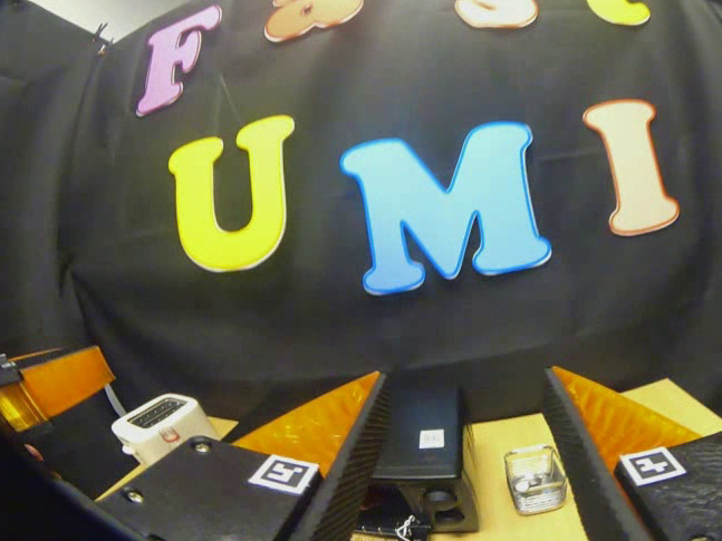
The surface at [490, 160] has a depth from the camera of 22.8in.
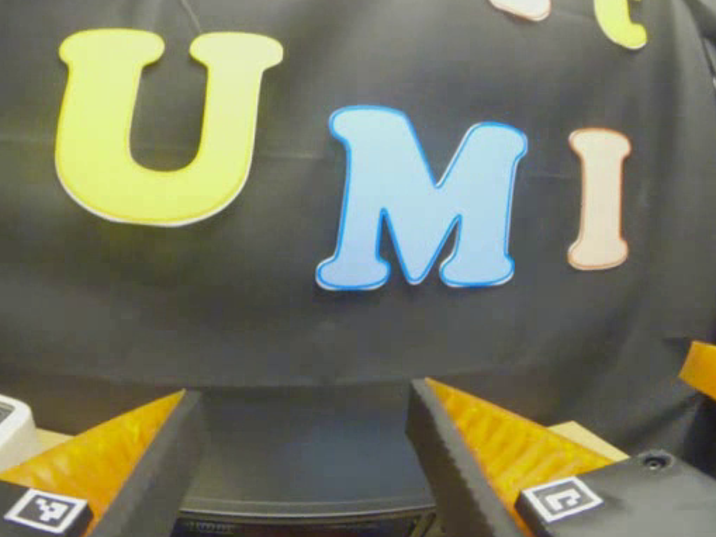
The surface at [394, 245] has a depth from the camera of 27.8in.
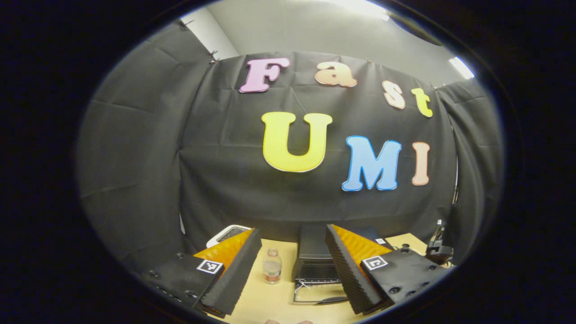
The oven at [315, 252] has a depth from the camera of 14.6in.
